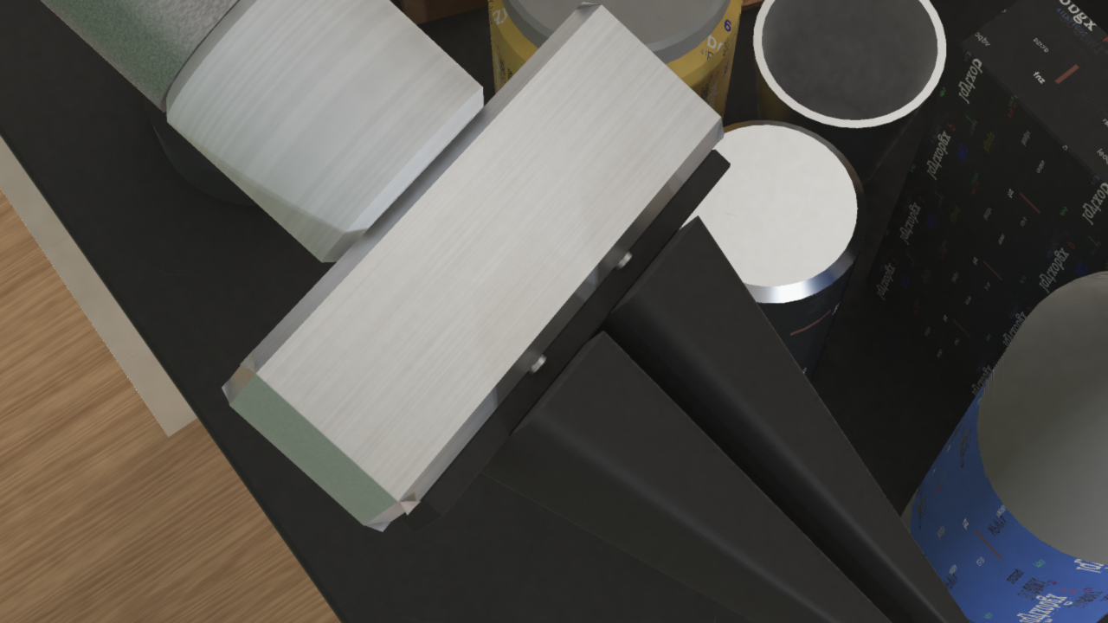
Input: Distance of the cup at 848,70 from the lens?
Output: Estimated at 0.712m.
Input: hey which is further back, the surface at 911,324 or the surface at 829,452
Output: My answer is the surface at 911,324.
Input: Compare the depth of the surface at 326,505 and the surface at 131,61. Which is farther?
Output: The farther one is the surface at 326,505.
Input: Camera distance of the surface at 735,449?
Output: 0.408m from the camera.
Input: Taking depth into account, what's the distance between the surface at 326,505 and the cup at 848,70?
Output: It's about 0.267m.
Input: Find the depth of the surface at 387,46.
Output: 0.379m, roughly.
